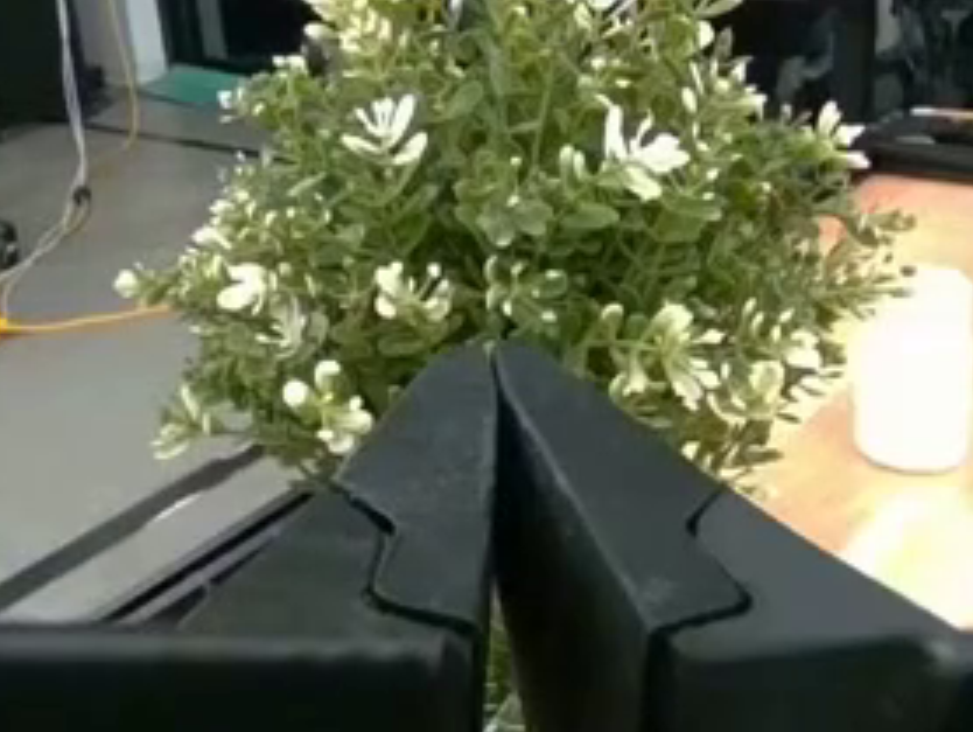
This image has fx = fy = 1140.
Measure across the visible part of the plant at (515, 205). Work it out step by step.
Actual size ≈ 15.9 cm
Edges: (220, 201), (863, 211)
Apparent size = √((863 - 220)² + (211 - 201)²) = 643 px
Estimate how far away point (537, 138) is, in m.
0.264
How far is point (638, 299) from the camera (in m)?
0.254
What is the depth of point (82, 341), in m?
2.938
